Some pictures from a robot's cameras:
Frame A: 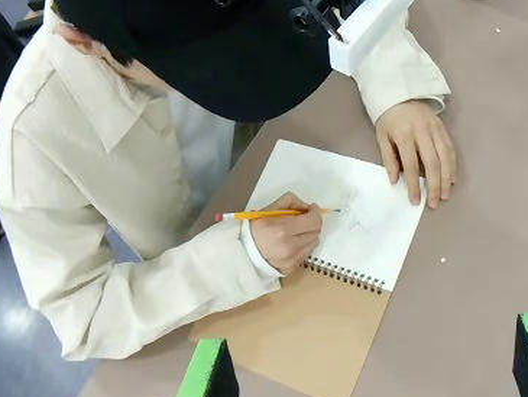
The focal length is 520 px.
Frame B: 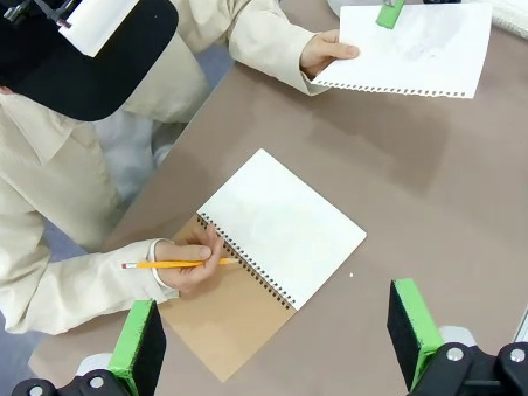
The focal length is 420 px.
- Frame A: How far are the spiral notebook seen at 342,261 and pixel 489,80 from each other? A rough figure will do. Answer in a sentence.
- The real-world distance between the spiral notebook seen at 342,261 and pixel 489,80 is approximately 30 cm.
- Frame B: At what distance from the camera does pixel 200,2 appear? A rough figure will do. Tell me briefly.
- Pixel 200,2 appears at a camera distance of 63 cm.
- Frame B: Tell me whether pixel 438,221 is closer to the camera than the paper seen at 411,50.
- no
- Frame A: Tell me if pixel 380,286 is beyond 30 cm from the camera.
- yes
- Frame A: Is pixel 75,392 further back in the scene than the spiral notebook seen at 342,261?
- yes
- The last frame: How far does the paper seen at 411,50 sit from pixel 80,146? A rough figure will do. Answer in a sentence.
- The distance separating pixel 80,146 and the paper seen at 411,50 is roughly 48 cm.
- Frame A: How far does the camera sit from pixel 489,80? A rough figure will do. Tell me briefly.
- Measured from the camera, pixel 489,80 is 61 cm away.
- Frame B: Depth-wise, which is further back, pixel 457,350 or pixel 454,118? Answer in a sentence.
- Out of pixel 457,350 and pixel 454,118, the one further from the camera is pixel 454,118.
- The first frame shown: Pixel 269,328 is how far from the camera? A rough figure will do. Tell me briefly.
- The camera's distance to pixel 269,328 comes out to 59 cm.
